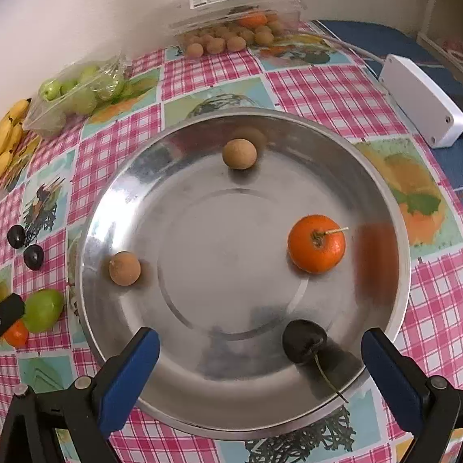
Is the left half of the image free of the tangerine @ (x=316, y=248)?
yes
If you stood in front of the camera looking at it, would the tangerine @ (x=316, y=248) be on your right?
no
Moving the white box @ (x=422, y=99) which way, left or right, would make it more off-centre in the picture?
right
